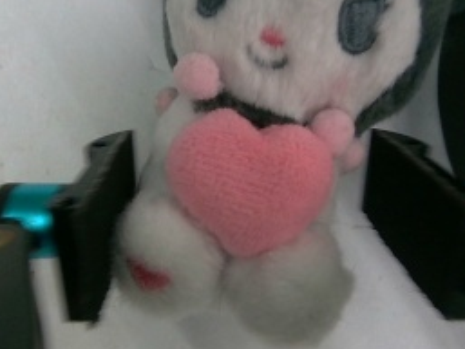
Question: To look directly at the plush toy, should a person sharing the camera's viewpoint turn right or left?
Answer: right

Question: If a horizontal line swept up the image from its bottom edge, which would it touch first, the plush toy or the pink heart?
Answer: the pink heart

